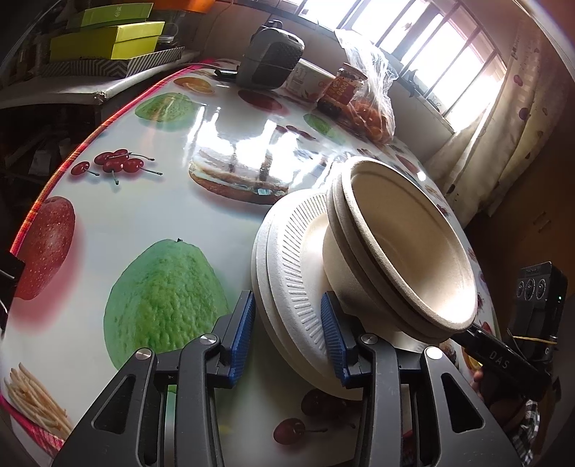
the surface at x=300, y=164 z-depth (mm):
247
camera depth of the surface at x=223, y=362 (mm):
71
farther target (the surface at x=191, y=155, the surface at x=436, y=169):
surface at x=436, y=169
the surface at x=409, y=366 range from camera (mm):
63
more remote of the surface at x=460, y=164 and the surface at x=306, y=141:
surface at x=460, y=164
